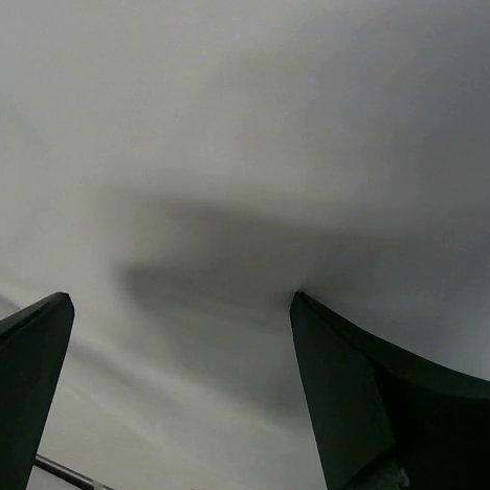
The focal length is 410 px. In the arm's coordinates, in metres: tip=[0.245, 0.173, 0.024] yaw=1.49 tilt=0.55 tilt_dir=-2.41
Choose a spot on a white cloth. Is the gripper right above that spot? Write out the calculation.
White cloth: at (176, 164)
Where the gripper would land: (199, 281)
Gap right in the picture ≈ -0.008 m
Gap up in the picture ≈ 0.047 m
Picture right, in the arm's axes = (cos(yaw), sin(yaw)) = (cos(1.49), sin(1.49)) = (0.081, 0.997)
Picture up, in the arm's axes = (-sin(yaw), cos(yaw)) = (-0.997, 0.081)
Move = gap right × picture right + gap up × picture up = -0.008 × (0.081, 0.997) + 0.047 × (-0.997, 0.081) = (-0.048, -0.004) m
Goal = tip + move = (0.245, 0.173) + (-0.048, -0.004) = (0.197, 0.169) m
Length of the move = √((-0.048)² + (-0.004)²) = 0.048 m
Lined up (within 0.02 m)? 0.048 ≥ 0.02, so no
